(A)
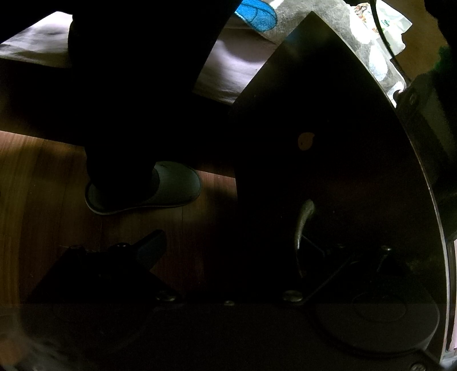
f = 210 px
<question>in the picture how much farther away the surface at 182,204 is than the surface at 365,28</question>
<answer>The difference in camera distance, the surface at 182,204 minus the surface at 365,28, is 24 centimeters.</answer>
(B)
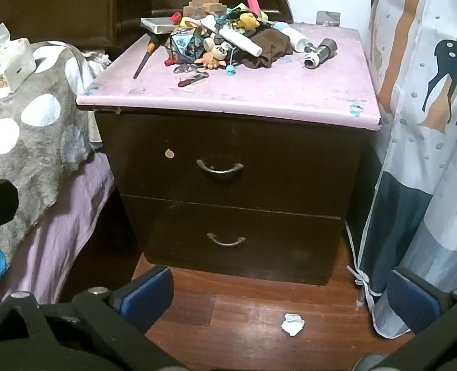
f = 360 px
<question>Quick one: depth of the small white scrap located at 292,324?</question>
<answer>From the lens, the small white scrap located at 292,324 is about 76 centimeters away.</answer>
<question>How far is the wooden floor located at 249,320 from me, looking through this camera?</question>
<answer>The depth of the wooden floor located at 249,320 is 78 centimeters.</answer>
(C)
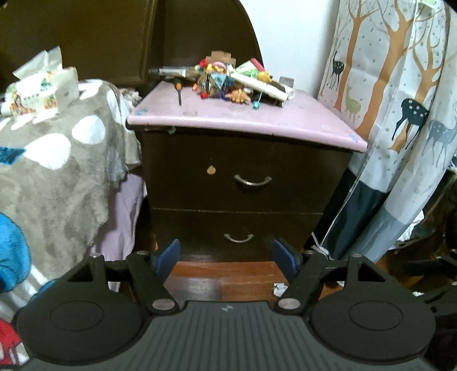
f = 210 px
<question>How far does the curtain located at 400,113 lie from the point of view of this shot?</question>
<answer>The distance between the lens and the curtain located at 400,113 is 32 centimeters.</answer>
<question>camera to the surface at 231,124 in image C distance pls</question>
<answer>In camera coordinates, the surface at 231,124 in image C has a depth of 35 centimeters.</answer>
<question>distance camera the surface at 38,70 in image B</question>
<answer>The surface at 38,70 in image B has a depth from the camera of 60 centimeters.</answer>
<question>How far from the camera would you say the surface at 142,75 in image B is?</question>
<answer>The surface at 142,75 in image B sits 59 centimeters from the camera.</answer>
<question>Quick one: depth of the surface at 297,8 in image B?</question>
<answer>The surface at 297,8 in image B appears at a camera distance of 76 centimeters.</answer>
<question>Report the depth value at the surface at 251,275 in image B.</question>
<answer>The surface at 251,275 in image B has a depth from the camera of 84 centimeters.</answer>
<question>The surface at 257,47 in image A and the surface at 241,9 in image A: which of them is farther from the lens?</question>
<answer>Between the surface at 257,47 in image A and the surface at 241,9 in image A, the object deeper in the scene is the surface at 257,47 in image A.</answer>
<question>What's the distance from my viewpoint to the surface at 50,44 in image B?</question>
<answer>The distance between the camera and the surface at 50,44 in image B comes out to 67 centimeters.</answer>
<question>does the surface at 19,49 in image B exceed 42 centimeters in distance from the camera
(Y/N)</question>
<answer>Y.</answer>
